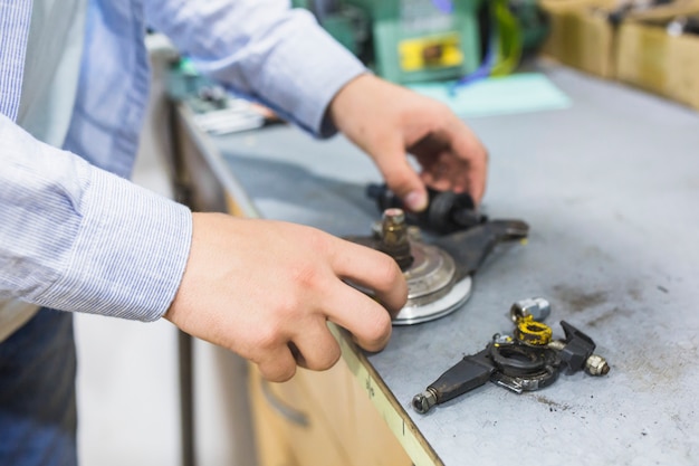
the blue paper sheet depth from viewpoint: 1.30 meters.
